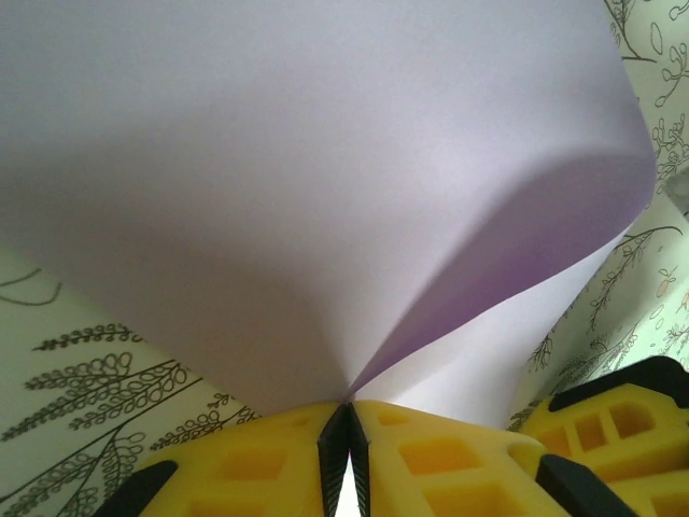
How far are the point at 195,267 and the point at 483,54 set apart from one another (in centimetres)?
6.7

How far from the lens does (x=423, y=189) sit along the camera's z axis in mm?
84

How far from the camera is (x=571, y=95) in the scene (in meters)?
0.101

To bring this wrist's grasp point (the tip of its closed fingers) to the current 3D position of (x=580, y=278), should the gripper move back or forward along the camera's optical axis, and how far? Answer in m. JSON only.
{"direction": "forward", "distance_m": 0.038}

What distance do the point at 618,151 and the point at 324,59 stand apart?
9.9cm

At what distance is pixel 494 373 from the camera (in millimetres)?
122

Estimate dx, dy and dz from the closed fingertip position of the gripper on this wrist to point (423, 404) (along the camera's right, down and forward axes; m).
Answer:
(0.017, 0.002, 0.012)

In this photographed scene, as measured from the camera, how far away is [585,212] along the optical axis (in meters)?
0.120

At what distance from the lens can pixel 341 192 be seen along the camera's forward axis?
0.073m

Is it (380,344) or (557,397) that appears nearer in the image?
(380,344)

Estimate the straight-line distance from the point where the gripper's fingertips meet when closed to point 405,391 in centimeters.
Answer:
1.4

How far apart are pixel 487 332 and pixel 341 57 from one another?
0.079 meters

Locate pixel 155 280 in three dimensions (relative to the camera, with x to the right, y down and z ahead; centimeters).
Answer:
(-2.8, 0.3, 6.1)

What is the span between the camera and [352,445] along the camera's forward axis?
0.082 m

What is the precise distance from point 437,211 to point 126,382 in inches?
2.54

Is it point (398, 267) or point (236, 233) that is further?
point (398, 267)

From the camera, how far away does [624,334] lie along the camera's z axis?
0.556ft

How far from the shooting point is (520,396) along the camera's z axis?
5.37 inches

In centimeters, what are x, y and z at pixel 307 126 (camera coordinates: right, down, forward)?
(-0.6, -2.1, 6.6)

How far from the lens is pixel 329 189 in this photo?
7.2cm

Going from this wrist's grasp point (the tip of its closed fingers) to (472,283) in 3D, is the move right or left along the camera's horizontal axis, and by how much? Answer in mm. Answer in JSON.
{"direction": "right", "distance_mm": 28}

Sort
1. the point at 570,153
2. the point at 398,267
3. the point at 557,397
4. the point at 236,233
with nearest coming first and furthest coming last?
the point at 236,233 → the point at 398,267 → the point at 570,153 → the point at 557,397

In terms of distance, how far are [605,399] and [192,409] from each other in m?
0.115

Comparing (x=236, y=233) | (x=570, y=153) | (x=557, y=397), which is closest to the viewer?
(x=236, y=233)

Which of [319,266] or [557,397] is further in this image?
[557,397]

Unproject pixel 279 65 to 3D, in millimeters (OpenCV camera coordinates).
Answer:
(-10, -28, 61)

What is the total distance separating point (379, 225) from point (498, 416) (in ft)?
0.286
